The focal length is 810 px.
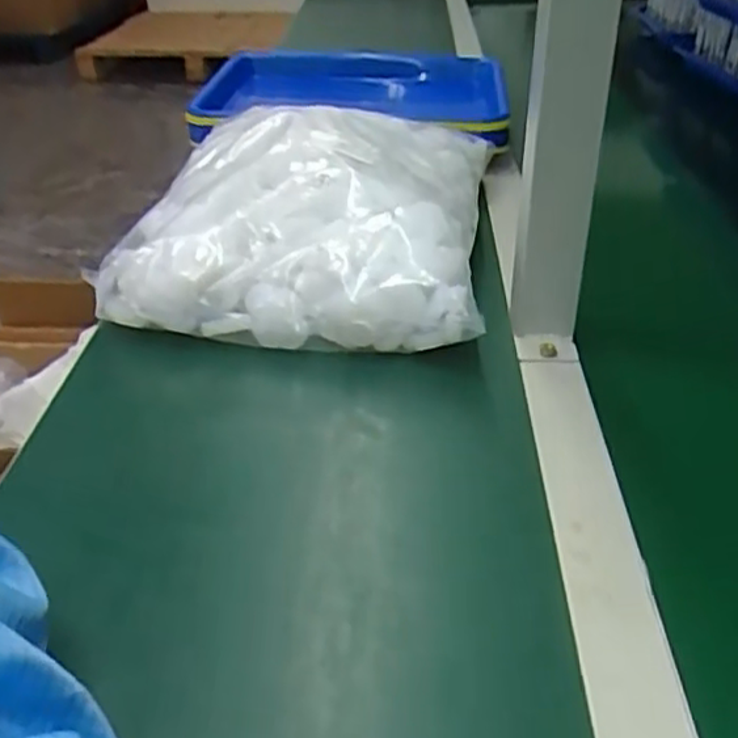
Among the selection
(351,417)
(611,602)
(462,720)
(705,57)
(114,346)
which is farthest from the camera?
(705,57)

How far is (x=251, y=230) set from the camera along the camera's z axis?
0.547m

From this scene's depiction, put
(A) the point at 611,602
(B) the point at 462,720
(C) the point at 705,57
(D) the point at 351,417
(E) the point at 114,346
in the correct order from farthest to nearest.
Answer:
(C) the point at 705,57 > (E) the point at 114,346 > (D) the point at 351,417 > (A) the point at 611,602 > (B) the point at 462,720

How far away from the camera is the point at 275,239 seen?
1.817ft

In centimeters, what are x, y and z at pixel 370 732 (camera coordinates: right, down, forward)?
(0.1, 14.5, 32.2)

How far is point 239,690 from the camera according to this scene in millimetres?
341

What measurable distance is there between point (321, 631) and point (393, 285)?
0.798 ft

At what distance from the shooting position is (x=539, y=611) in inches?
14.71

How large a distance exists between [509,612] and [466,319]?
0.650 feet

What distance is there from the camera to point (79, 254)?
6.264ft

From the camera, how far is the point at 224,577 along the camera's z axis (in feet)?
1.278

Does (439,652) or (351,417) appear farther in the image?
(351,417)

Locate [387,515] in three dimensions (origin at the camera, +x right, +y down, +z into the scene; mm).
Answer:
(10, 77, 421)

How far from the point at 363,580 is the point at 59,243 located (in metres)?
1.741

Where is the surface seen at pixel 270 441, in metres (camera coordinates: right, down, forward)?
(-0.058, 0.043, 0.476)

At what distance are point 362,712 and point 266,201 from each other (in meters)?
0.352

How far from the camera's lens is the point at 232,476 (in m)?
0.450

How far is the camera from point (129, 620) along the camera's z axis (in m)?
0.371

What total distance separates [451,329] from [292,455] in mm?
133

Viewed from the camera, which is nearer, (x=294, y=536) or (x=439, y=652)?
(x=439, y=652)

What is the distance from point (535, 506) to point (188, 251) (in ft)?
0.914

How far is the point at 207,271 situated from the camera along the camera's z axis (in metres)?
0.534

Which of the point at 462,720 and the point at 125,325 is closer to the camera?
the point at 462,720
